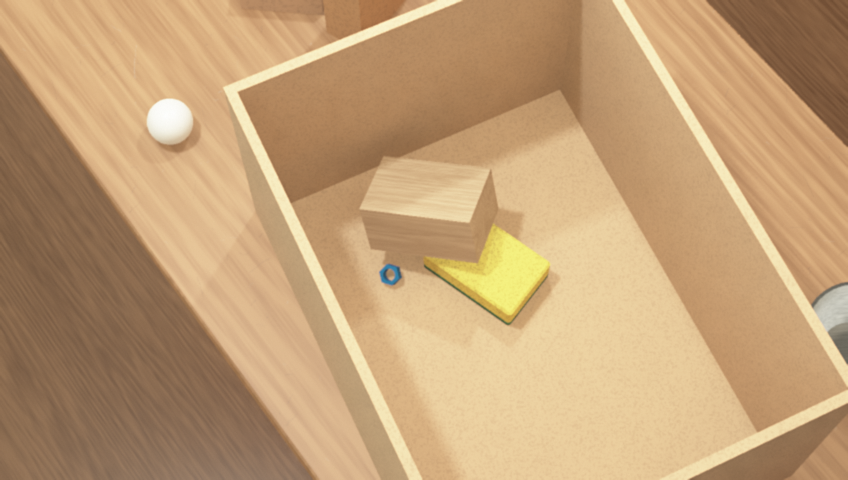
How far off is the ball at [170, 121] from whoever took this picture? Measure in m.
1.28m
How far would I have to move to get from the nut at [384, 275] to the ball at [170, 121] in a straight line? Measure in m.
0.23m
How far apart, point to point, are the sponge at [496, 275] and pixel [68, 425]? Measure in m.
1.03m
Report the depth value at the nut at [384, 275]. Measure in m.
1.26m
Pixel [729, 322] — depth? Measure in m.
1.16m
i need the depth for the sponge at [496, 275]
Measure in m.
1.23m
How far apart are pixel [565, 191] and the block at [430, 209] in real space, point to point? Measure in m.
0.16m
Pixel [373, 326] and pixel [217, 418]: distance? Measure in m.
0.89m
